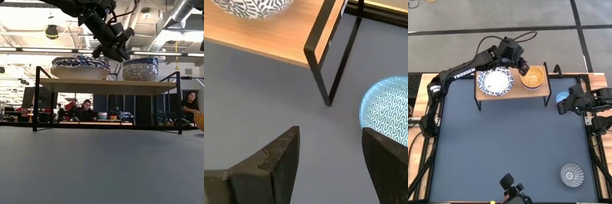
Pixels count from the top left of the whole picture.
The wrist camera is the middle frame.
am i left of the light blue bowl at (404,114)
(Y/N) Y.
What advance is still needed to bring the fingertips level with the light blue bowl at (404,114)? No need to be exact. Roughly 0.16 metres.
